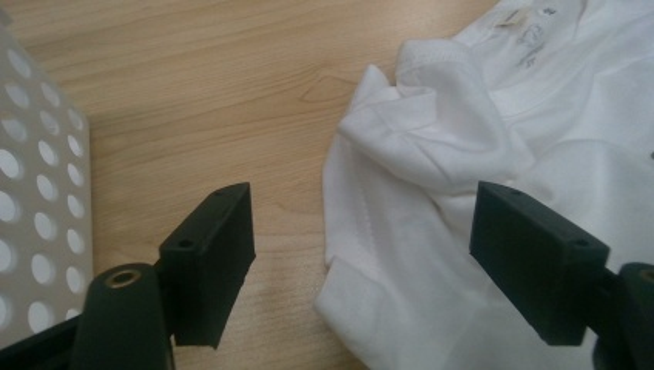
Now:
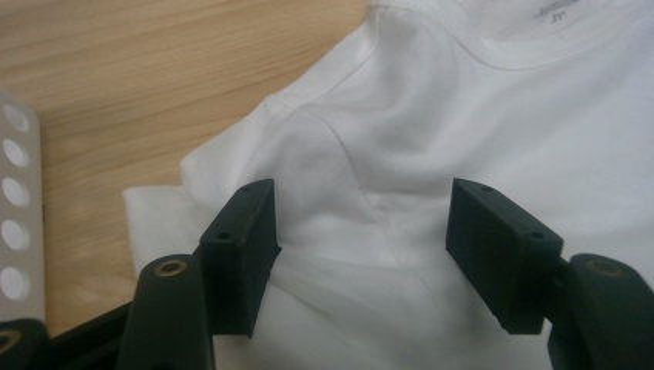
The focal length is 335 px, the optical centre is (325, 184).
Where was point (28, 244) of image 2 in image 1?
[83, 214]
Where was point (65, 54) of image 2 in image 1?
[108, 71]
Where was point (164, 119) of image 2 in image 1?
[187, 124]
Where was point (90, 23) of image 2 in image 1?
[128, 47]
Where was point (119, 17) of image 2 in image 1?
[152, 42]
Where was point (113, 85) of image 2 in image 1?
[146, 96]
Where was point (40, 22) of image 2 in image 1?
[89, 46]
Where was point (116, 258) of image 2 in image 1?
[147, 230]
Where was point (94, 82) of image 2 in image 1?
[131, 94]
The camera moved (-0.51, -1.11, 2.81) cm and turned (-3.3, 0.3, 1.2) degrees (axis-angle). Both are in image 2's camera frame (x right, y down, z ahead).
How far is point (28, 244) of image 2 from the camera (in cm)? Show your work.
In image 1: (83, 214)
Lens distortion: small
Corrected for the turn = (83, 214) rotated by (3.3, -0.3, -1.2) degrees = (82, 200)
Disparity in x = 82 - 28 = 54 px
Pixels from centre = 82 - 325 = -243 px
Depth = (focal length * move right - pixels from centre * move ahead) / disparity = (335 * (-0.51) - (-243) * 2.81) / 54 = (-170.85 - (-682.83)) / 54 = 511.98 / 54 = 9.5 cm
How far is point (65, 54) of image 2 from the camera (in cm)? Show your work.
In image 1: (108, 71)
Lens distortion: small
Corrected for the turn = (108, 71) rotated by (3.3, -0.3, -1.2) degrees = (98, 53)
Disparity in x = 98 - 65 = 33 px
Pixels from centre = 98 - 325 = -227 px
Depth = (focal length * move right - pixels from centre * move ahead) / disparity = (335 * (-0.51) - (-227) * 2.81) / 33 = (-170.85 - (-637.87)) / 33 = 467.02 / 33 = 14.2 cm
